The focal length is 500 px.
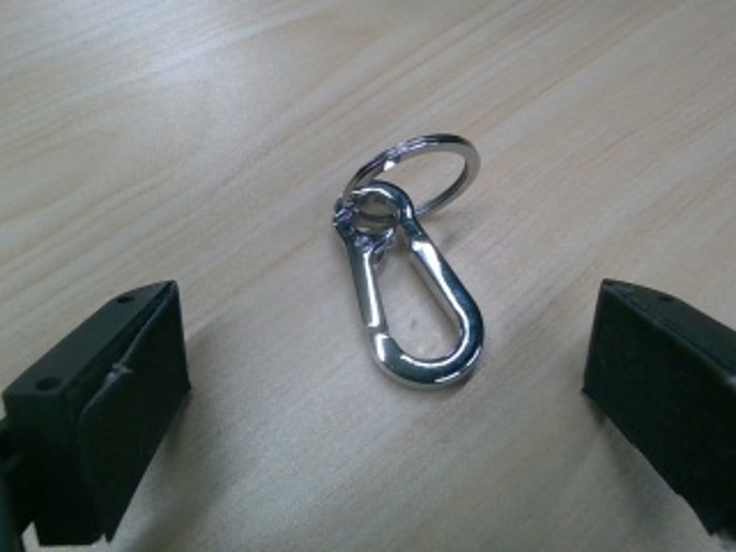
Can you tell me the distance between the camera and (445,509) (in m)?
0.091

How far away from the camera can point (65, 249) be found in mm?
113

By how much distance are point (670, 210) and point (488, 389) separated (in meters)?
0.067

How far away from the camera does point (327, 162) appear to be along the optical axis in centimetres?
12.9

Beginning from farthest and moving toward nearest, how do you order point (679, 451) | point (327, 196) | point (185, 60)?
point (185, 60) > point (327, 196) > point (679, 451)

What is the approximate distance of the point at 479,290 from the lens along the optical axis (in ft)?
0.371

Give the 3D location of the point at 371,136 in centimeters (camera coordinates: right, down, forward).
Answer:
(0.1, -3.7, 13.3)

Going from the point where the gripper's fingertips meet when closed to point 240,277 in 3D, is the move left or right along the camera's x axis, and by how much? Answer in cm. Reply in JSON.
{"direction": "left", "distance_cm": 3.2}

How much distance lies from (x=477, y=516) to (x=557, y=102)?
11.1 cm

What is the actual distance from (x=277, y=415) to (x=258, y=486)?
1.3 centimetres

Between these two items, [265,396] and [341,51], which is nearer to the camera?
[265,396]

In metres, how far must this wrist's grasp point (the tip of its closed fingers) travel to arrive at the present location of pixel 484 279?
0.024

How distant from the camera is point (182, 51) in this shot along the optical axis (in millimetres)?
147

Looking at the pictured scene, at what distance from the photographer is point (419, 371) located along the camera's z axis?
10.1 centimetres

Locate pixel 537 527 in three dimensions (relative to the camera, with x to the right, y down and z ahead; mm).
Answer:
(30, 45, 91)

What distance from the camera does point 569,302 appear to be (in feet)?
0.370

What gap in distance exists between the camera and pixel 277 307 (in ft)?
0.356

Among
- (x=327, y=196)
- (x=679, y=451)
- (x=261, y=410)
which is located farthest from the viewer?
(x=327, y=196)

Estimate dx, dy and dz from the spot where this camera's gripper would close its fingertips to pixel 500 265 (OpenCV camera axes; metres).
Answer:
(0.027, -0.010, 0.002)

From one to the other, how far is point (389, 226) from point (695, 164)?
83 millimetres

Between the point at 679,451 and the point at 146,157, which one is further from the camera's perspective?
the point at 146,157

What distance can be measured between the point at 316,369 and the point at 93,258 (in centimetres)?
5.9

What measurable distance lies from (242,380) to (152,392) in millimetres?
28

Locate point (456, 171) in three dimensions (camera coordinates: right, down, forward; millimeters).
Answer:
(22, -27, 129)

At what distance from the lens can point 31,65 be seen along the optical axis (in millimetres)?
142

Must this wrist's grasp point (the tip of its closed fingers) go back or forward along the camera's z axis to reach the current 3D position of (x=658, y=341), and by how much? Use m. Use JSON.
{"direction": "back", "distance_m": 0.039}

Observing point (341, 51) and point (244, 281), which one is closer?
point (244, 281)
